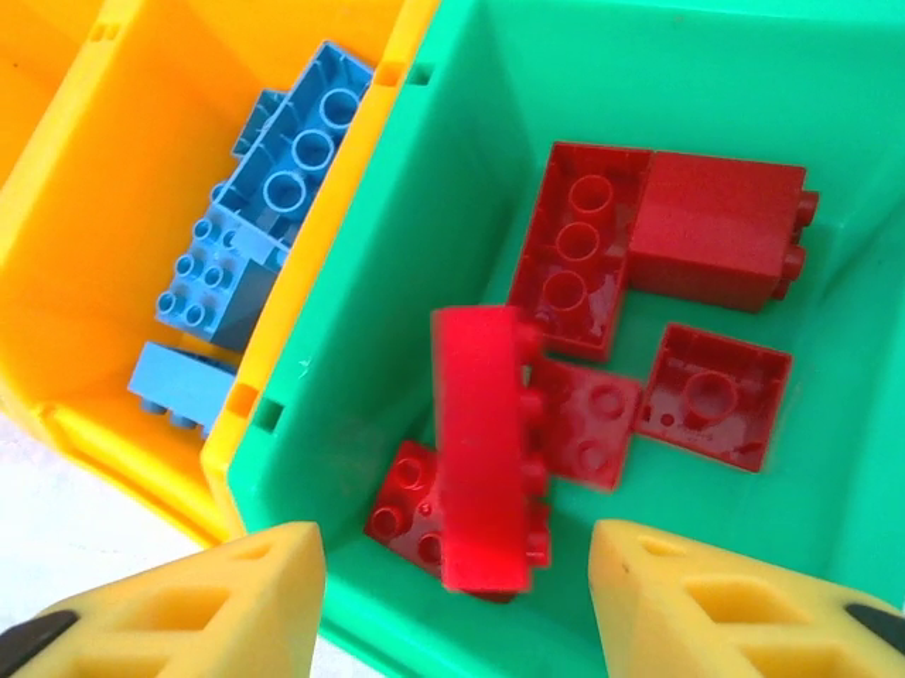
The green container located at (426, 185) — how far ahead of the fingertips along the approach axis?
I'd say 75 mm.
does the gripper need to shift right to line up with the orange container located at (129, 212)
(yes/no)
no
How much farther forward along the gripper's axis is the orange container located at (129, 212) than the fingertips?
About 133 mm, forward only.
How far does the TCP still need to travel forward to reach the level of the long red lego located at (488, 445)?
Roughly 36 mm ahead of the tips.
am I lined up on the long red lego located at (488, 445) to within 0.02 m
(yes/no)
yes
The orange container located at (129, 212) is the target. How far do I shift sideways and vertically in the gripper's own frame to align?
Shift 118 mm to the left and 26 mm up.
